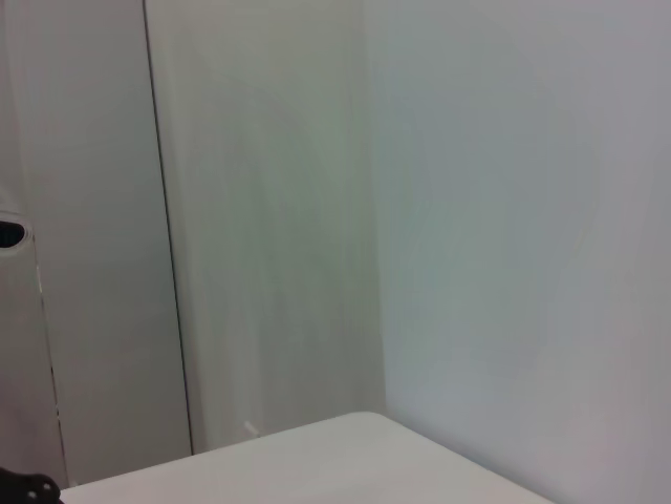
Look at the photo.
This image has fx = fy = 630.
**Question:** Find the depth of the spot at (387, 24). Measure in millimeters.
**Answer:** About 641 mm.

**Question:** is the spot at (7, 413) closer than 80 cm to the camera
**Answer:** No.

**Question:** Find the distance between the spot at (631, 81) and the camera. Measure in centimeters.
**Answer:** About 41.9 cm.

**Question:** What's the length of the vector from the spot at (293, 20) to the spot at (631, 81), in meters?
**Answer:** About 0.576 m.

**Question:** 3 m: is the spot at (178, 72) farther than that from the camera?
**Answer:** No.

